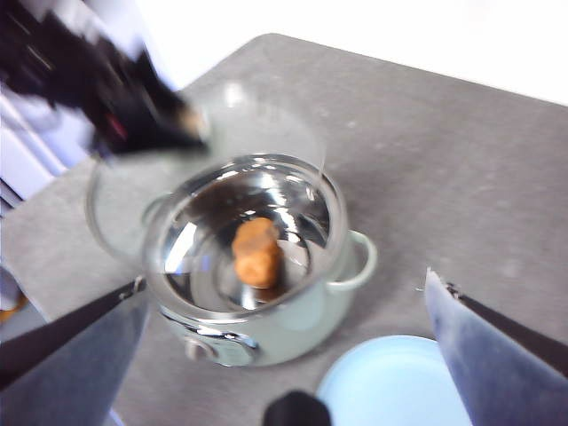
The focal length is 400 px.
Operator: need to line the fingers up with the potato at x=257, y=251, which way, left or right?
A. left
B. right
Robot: A
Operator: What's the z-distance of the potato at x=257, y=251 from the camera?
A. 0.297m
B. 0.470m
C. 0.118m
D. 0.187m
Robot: B
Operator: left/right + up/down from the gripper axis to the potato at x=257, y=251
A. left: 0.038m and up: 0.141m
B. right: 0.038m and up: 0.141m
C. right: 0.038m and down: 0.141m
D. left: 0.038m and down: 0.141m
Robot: D
